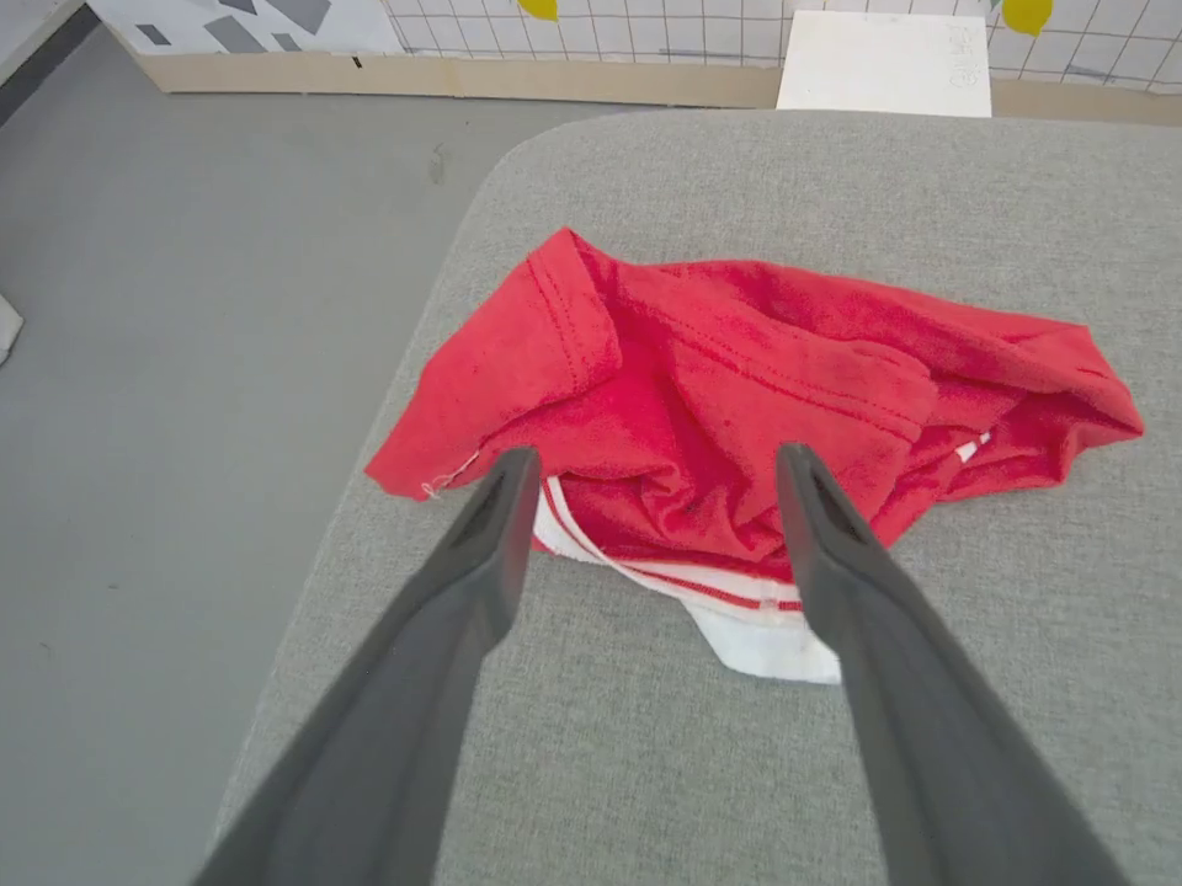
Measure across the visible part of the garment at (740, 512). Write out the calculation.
True span ≈ 13.1 cm
Edges: (712, 649), (792, 268)
Apparent span = sqrt((792 - 712)^2 + (649 - 268)^2) = 389 px
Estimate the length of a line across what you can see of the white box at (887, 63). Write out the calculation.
True span ≈ 21.6 cm
Edges: (786, 60), (988, 67)
Apparent span = sqrt((988 - 786)^2 + (67 - 60)^2) = 202 px
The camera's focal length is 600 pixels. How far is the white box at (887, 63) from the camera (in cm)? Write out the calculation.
Depth = focal length * true span / apparent span = 600 * 21.6 / 202 = 64.2 cm
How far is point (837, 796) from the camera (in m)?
0.18
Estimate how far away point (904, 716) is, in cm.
6.5
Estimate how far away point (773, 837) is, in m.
0.18
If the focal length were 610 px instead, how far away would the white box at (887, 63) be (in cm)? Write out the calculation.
Depth = focal length * true span / apparent span = 610 * 21.6 / 202 = 65.2 cm
